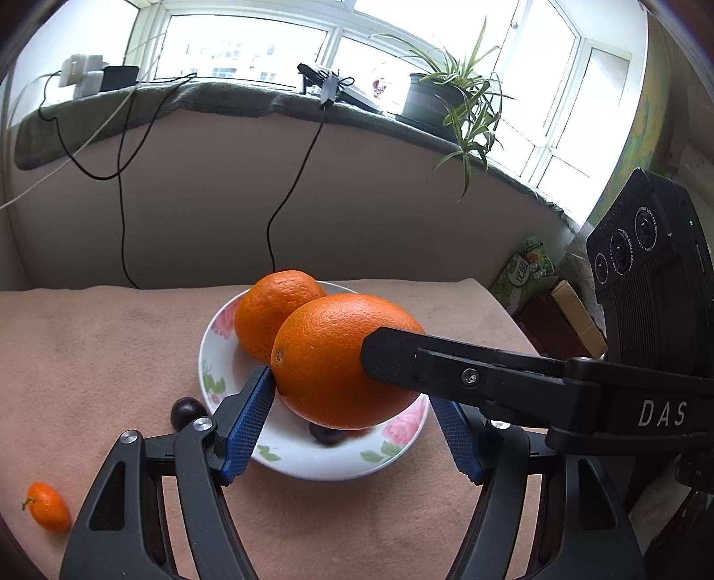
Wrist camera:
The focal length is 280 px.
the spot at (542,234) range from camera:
28.2 inches
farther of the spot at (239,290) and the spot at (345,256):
the spot at (345,256)
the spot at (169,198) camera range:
11.3 inches
